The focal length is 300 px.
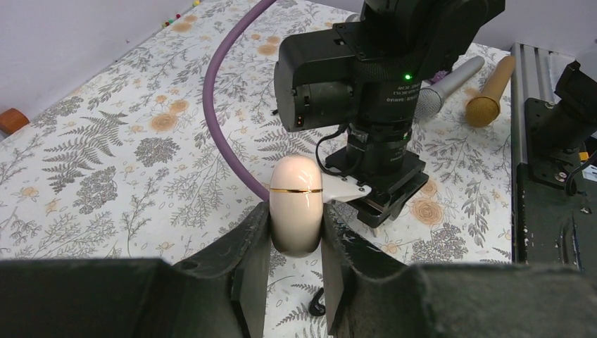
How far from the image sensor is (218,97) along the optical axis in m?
0.518

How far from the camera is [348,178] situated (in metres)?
0.286

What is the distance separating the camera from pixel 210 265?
74 mm

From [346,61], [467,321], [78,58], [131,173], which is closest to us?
[467,321]

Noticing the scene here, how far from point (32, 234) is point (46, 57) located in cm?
29.1

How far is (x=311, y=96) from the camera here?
218 mm

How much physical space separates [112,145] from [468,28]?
461 millimetres

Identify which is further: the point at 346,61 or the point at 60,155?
the point at 60,155

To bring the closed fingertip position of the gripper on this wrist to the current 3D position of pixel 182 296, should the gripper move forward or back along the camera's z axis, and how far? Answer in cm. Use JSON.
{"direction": "back", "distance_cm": 10.7}

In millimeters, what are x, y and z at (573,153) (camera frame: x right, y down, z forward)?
(422, -28, 461)

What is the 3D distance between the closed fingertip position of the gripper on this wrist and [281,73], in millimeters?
120

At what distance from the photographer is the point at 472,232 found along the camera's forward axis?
15.22 inches

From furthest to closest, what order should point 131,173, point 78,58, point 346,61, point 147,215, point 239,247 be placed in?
point 78,58, point 131,173, point 147,215, point 346,61, point 239,247

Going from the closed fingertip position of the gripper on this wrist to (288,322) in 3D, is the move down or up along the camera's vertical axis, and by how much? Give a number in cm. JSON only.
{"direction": "down", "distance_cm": 13.7}

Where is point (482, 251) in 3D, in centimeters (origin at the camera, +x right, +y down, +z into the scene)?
(22.5, 9.8, 37.0)

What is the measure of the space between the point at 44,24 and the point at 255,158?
0.382 metres

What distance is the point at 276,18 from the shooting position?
2.266 ft

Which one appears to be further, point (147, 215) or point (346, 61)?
point (147, 215)

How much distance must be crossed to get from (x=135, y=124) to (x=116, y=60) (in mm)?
209

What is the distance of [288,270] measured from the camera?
0.344m

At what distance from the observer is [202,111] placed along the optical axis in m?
0.495

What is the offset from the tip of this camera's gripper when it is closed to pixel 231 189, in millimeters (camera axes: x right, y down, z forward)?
(-89, 4, 258)

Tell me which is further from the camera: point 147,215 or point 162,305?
point 147,215

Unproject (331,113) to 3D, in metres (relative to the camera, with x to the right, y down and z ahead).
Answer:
(0.024, -0.045, 0.232)

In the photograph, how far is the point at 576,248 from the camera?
376 millimetres

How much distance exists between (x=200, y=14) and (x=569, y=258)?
792mm

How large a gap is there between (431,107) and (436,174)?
0.380 ft
